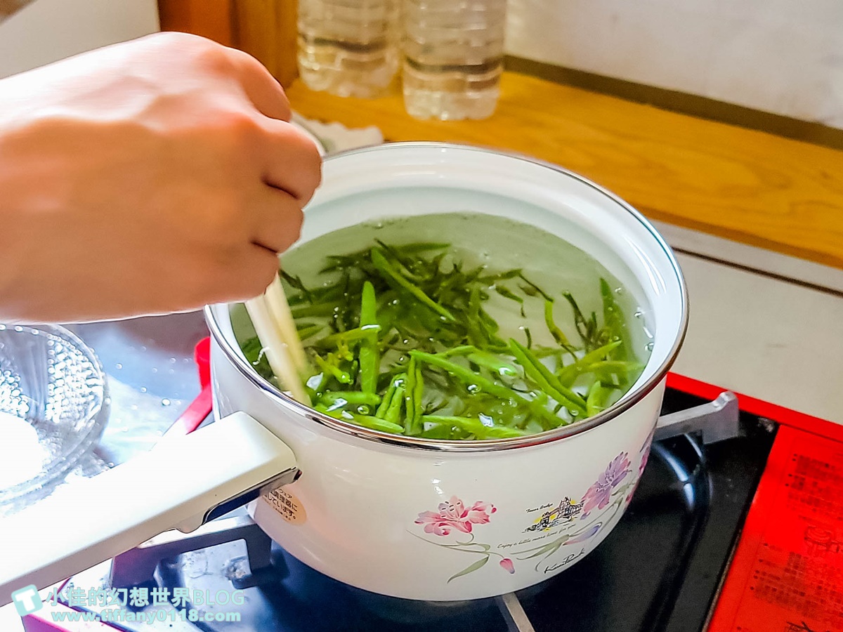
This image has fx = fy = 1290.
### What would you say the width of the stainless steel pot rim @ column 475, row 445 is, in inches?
6.7 in, roughly.

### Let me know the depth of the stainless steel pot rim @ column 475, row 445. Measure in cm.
49.1 cm from the camera.

